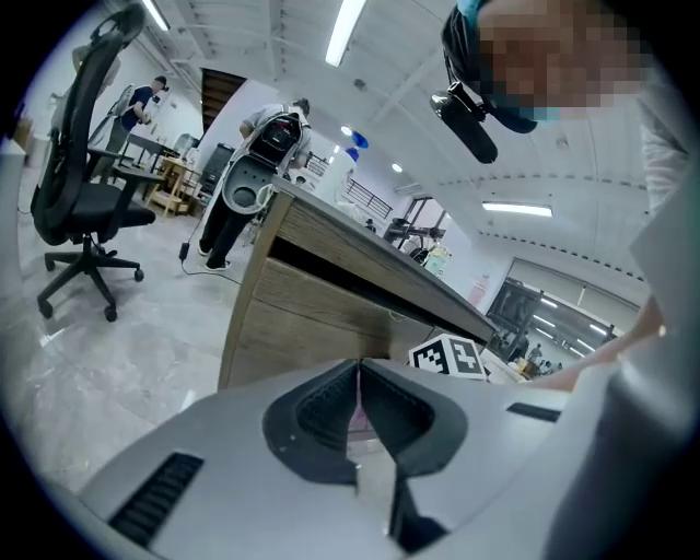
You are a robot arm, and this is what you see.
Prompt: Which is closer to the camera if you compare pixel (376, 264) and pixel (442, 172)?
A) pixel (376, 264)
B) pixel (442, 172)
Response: A

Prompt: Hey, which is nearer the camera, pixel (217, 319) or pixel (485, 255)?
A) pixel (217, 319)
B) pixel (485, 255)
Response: A

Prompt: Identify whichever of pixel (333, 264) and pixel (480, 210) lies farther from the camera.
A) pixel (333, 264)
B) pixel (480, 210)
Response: B

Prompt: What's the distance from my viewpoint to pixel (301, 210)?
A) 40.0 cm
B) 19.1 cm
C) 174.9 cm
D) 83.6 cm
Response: B

